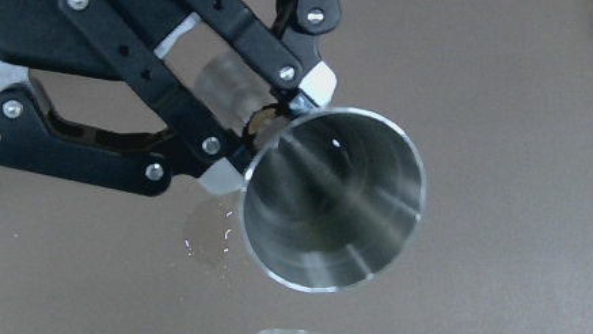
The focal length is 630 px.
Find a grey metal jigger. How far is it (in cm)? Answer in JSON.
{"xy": [334, 192], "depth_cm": 18.1}
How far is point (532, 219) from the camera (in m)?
0.414
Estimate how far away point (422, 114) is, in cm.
41.1
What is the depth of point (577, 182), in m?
0.421
